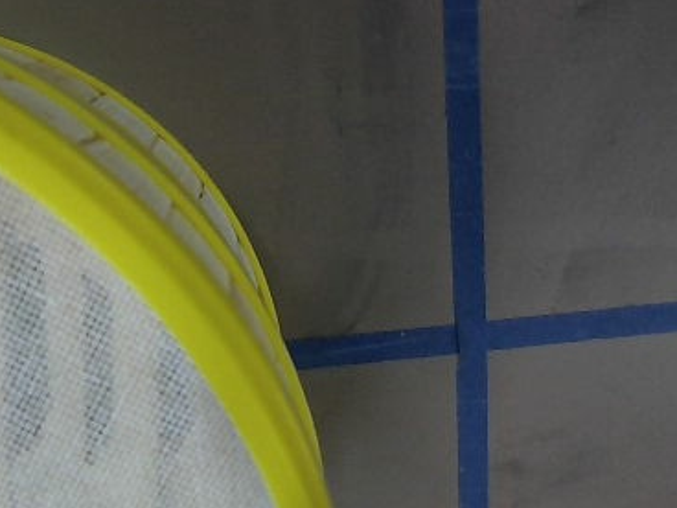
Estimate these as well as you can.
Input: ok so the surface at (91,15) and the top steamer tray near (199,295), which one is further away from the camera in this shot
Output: the surface at (91,15)
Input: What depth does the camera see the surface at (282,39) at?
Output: about 244 mm
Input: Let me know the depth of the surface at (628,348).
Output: about 280 mm
